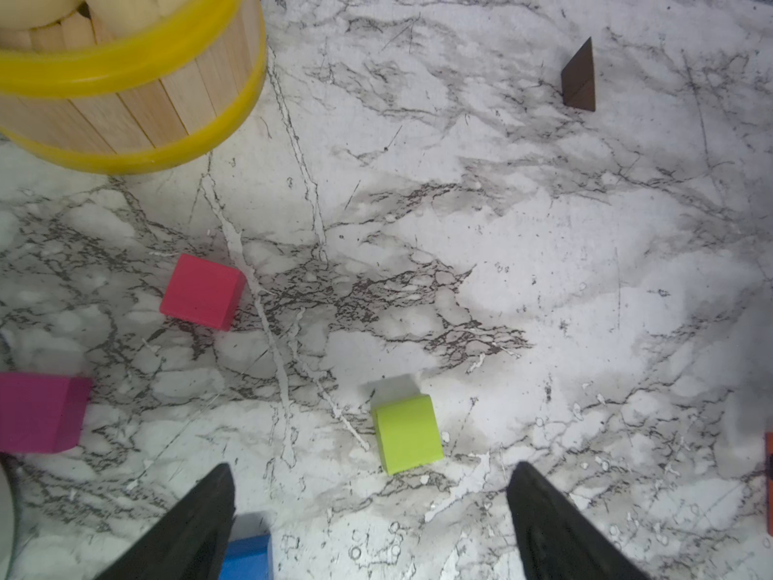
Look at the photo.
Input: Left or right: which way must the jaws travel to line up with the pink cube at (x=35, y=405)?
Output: Left.
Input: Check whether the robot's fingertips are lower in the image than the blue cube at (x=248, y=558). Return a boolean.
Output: False.
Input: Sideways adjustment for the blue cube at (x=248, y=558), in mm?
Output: Left 53 mm.
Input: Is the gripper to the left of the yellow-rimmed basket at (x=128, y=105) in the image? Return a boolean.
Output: False
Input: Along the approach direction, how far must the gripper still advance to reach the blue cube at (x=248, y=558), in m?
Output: 0.018 m.
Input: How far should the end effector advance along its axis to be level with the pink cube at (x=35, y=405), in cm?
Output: 4.6 cm.
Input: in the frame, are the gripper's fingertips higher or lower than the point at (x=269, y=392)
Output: Lower.
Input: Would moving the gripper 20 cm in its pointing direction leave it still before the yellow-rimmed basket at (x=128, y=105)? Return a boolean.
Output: False
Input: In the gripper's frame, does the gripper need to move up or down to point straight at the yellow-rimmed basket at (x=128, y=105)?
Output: Up.
